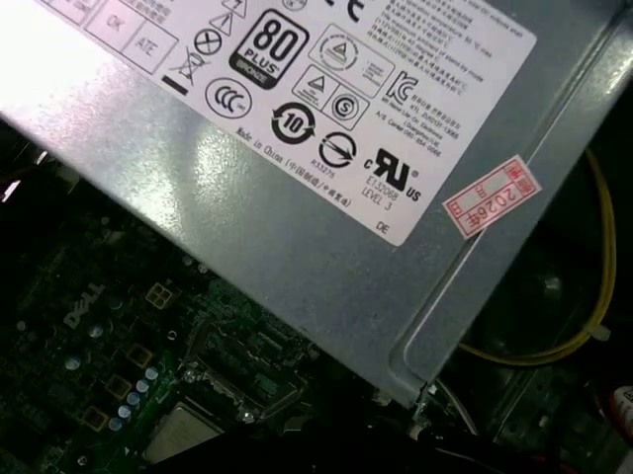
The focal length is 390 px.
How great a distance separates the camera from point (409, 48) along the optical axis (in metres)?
0.063

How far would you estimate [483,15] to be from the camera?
64 millimetres

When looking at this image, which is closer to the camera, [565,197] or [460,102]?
[460,102]

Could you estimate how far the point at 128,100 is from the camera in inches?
2.45

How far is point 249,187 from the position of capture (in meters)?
0.062

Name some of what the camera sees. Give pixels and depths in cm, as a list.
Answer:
- white label [326,148]: 6.2 cm

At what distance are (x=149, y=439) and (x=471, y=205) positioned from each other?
0.197 meters

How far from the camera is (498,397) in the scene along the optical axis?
0.207 m

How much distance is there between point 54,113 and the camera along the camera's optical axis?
0.062m

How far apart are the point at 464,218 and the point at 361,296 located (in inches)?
0.80

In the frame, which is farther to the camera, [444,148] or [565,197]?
[565,197]

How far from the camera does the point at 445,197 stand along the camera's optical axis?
0.203ft

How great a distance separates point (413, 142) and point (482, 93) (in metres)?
0.014

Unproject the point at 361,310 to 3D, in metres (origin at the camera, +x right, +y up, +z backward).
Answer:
(0.007, -0.011, -0.060)

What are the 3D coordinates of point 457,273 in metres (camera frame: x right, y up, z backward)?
(0.022, -0.005, -0.061)

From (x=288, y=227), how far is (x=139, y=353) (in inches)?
6.53

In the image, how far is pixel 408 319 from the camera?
60 mm

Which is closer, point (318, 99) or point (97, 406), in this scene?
point (318, 99)
